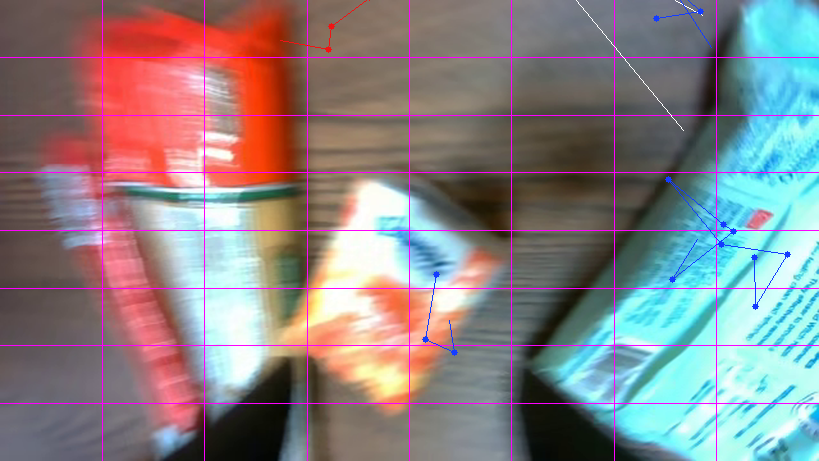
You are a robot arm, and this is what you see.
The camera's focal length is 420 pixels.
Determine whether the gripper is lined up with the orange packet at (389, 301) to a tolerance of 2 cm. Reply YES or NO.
YES
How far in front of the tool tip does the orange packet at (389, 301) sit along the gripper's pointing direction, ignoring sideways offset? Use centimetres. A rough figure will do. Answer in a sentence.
Depth-wise, along the approach, the orange packet at (389, 301) lies in front of the fingers by 4 cm.
